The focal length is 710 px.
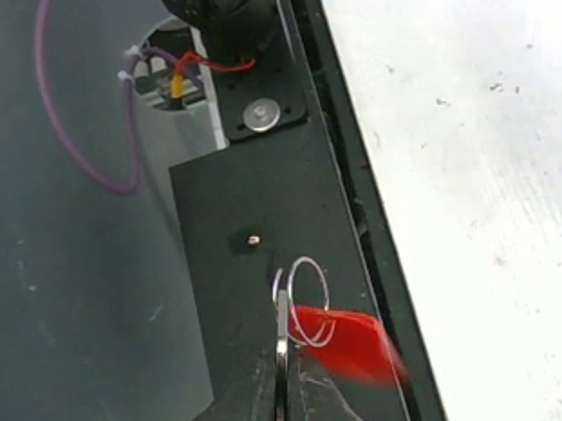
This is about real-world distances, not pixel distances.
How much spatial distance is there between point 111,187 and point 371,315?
0.250m

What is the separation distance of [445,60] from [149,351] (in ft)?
1.065

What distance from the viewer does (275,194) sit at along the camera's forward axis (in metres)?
0.563

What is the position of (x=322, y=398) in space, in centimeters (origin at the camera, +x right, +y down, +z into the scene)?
(0.7, 3.1, 11.3)

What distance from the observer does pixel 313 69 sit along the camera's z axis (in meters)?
0.605

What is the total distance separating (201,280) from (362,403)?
157mm

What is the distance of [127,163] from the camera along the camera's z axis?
2.007ft

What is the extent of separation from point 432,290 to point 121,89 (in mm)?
327

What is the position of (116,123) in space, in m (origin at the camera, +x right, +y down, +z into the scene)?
(-0.142, -0.074, 0.629)

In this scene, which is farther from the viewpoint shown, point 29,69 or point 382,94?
point 29,69

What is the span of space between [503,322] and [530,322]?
0.018m

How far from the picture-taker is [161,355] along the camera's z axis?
53.9 cm

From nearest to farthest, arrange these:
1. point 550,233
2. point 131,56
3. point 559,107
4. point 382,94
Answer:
1. point 550,233
2. point 559,107
3. point 382,94
4. point 131,56

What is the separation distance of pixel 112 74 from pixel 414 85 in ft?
0.879

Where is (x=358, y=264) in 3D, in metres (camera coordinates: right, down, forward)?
(0.058, 0.041, 0.525)

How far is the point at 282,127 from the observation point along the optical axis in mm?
581

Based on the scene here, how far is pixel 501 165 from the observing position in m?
0.527

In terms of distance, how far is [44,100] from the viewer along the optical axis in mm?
660

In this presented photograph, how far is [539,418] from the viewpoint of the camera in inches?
17.87

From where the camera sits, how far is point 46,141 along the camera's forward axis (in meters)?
0.642

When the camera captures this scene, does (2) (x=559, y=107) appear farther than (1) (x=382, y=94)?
No

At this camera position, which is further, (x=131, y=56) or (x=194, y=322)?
(x=131, y=56)

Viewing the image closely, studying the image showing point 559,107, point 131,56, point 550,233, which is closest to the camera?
point 550,233
